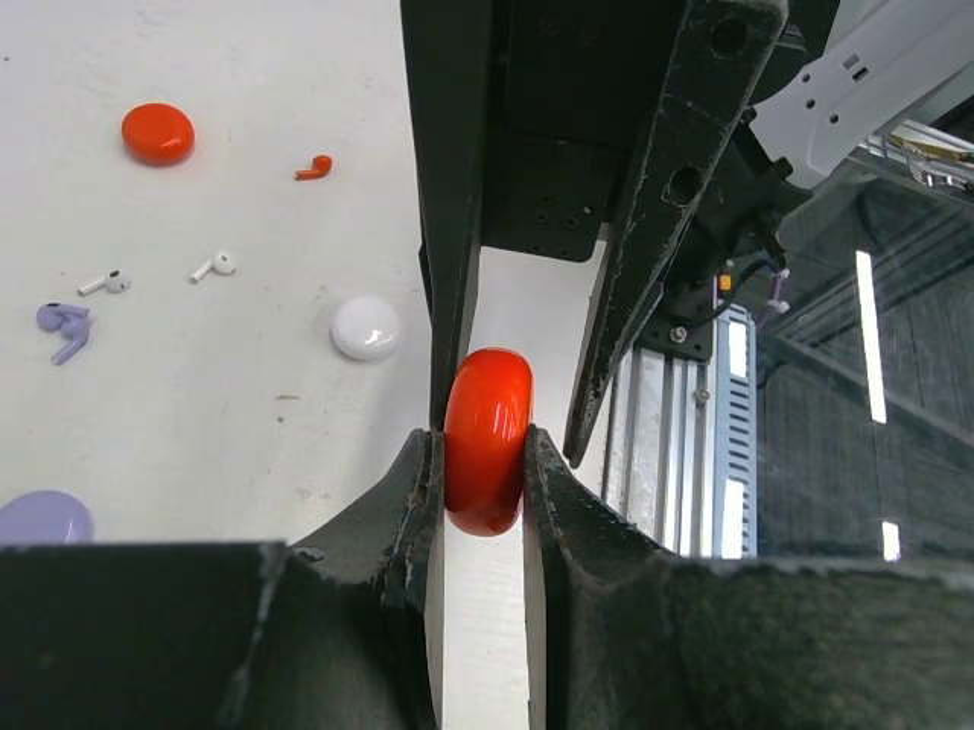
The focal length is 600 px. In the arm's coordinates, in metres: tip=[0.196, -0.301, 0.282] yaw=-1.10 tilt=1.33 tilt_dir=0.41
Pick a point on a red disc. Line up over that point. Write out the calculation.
Red disc: pixel (489, 409)
Going straight down, the gripper lands at: (488, 443)
Error right in the picture ≈ -0.003 m
Error up in the picture ≈ 0.004 m
Picture right, in the arm's axes = (cos(yaw), sin(yaw)) = (cos(-1.10), sin(-1.10)) = (0.454, -0.891)
Picture up, in the arm's axes = (-sin(yaw), cos(yaw)) = (0.891, 0.454)
Move = error right × picture right + error up × picture up = -0.003 × (0.454, -0.891) + 0.004 × (0.891, 0.454) = (0.002, 0.004) m
Target = tip + move = (0.196, -0.301) + (0.002, 0.004) = (0.198, -0.297) m
Length of the move = √(0.002² + 0.004²) = 0.004 m
Lined up before moving (within 0.02 m)? 0.004 < 0.02, so yes
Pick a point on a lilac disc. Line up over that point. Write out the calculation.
Lilac disc: pixel (38, 517)
Going straight down, the gripper lands at: (488, 443)
Error right in the picture ≈ -0.200 m
Error up in the picture ≈ 0.018 m, ignoring height (the point only appears below the landing spot because of the viewpoint)
Picture right, in the arm's axes = (cos(yaw), sin(yaw)) = (cos(-1.10), sin(-1.10)) = (0.454, -0.891)
Picture up, in the arm's axes = (-sin(yaw), cos(yaw)) = (0.891, 0.454)
Move = error right × picture right + error up × picture up = -0.200 × (0.454, -0.891) + 0.018 × (0.891, 0.454) = (-0.075, 0.186) m
Target = tip + move = (0.196, -0.301) + (-0.075, 0.186) = (0.121, -0.115) m
Length of the move = √((-0.075)² + 0.186²) = 0.201 m
Lined up before moving (within 0.02 m)? 0.201 ≥ 0.02, so no
